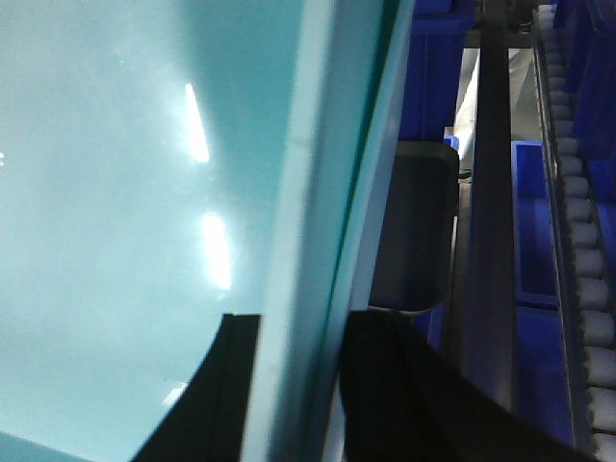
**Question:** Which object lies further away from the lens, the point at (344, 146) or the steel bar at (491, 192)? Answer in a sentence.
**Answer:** In terms of distance to the camera, between the point at (344, 146) and the steel bar at (491, 192) the larger belongs to the steel bar at (491, 192).

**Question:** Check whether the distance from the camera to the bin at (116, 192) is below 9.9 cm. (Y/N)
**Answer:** N

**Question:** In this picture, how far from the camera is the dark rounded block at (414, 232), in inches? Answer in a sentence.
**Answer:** The camera sees the dark rounded block at (414, 232) at a depth of 19.8 in.

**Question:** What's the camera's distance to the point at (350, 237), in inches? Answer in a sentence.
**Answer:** The camera is separated from the point at (350, 237) by 4.3 in.

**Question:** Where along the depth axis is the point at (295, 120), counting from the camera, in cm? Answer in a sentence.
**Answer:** In this image, the depth of the point at (295, 120) is roughly 8.0 cm.

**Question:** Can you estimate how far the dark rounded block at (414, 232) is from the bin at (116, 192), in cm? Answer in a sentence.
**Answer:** The bin at (116, 192) and the dark rounded block at (414, 232) are 36.6 cm apart.

